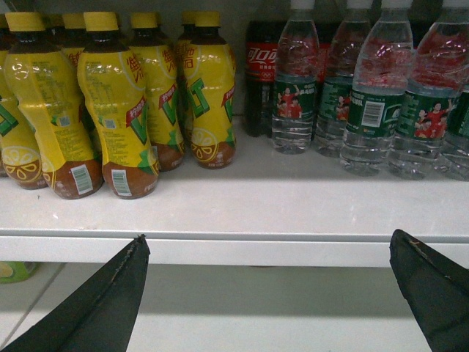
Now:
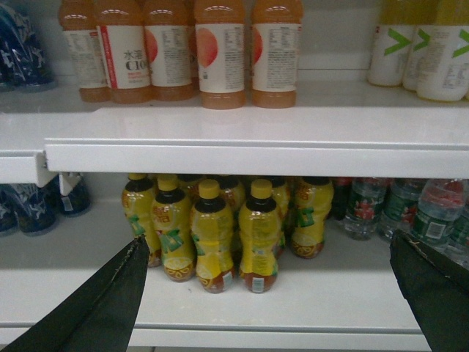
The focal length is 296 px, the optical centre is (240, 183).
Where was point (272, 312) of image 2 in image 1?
[137, 218]
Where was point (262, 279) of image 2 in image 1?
[124, 172]
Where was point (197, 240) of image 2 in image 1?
[18, 104]
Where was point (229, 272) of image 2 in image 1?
[83, 165]
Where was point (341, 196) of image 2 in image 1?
[266, 100]
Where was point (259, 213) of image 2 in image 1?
[95, 54]
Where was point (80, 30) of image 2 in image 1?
out of view
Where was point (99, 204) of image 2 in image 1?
out of view
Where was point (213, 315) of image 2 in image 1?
[52, 220]
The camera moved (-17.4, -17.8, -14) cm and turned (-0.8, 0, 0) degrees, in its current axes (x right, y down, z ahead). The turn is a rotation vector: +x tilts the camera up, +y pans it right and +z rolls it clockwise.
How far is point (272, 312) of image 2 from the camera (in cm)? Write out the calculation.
Match in image 1: (137, 218)
Lens distortion: small
Without the rotation = (137, 218) rotated by (0.8, 0, 0) degrees = (137, 214)
Parallax in x = 137 - 272 = -135 px
Pixels from centre = 137 - 240 = -103 px
Depth = (focal length * move right - pixels from centre * move ahead) / parallax = (296 * (-17.4) - (-103) * (-14)) / (-135) = (-5150.4 - 1442) / (-135) = -6592.4 / (-135) = 48.8 cm
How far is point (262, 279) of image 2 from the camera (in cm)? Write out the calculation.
Match in image 1: (124, 172)
Lens distortion: small
Without the rotation = (124, 172) rotated by (0.8, 0, 0) degrees = (124, 168)
Parallax in x = 124 - 262 = -138 px
Pixels from centre = 124 - 240 = -116 px
Depth = (focal length * move right - pixels from centre * move ahead) / parallax = (296 * (-17.4) - (-116) * (-14)) / (-138) = (-5150.4 - 1624) / (-138) = -6774.4 / (-138) = 49.1 cm
